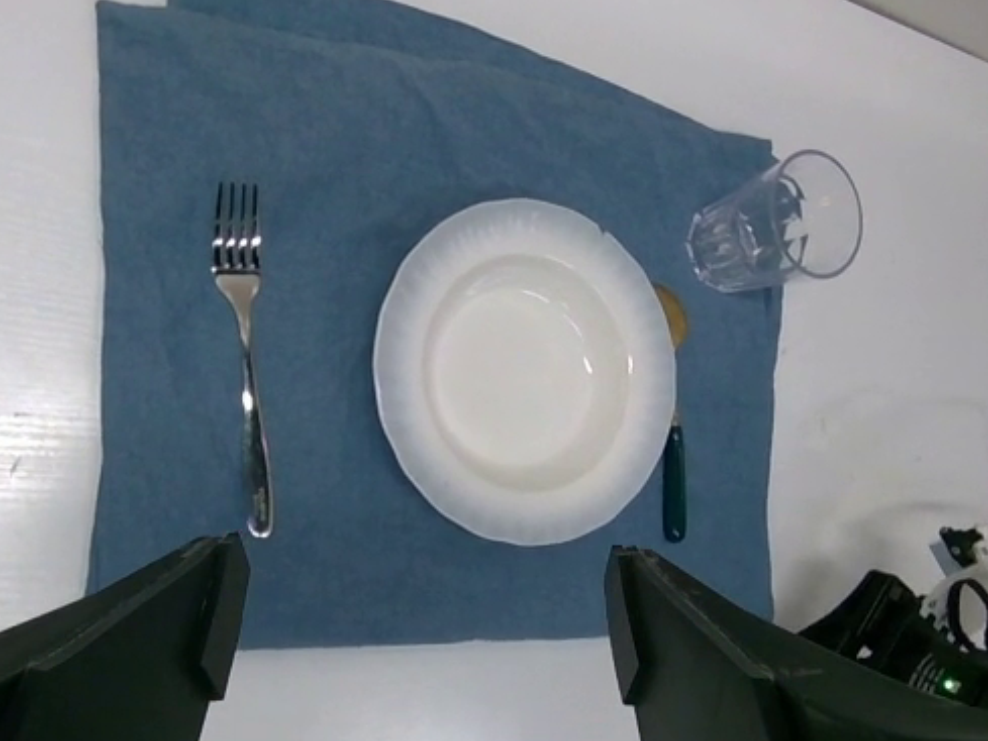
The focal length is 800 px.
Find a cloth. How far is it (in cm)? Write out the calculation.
Pixel: (378, 116)
Edge pixels: (431, 641), (440, 19)
Apparent size = sqrt((440 - 431)**2 + (641 - 19)**2) = 622 px
Actual size ~ 38.4 cm
Depth = focal length * actual size / apparent size = 800 * 38.4 / 622 = 49.4 cm
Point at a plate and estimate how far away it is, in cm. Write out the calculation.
Pixel: (522, 358)
Edge pixels: (524, 200), (524, 544)
Apparent size = 544 - 200 = 344 px
Actual size ~ 20.6 cm
Depth = focal length * actual size / apparent size = 800 * 20.6 / 344 = 47.9 cm
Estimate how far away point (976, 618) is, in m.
0.508
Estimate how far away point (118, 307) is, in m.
0.412
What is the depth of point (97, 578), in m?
0.409
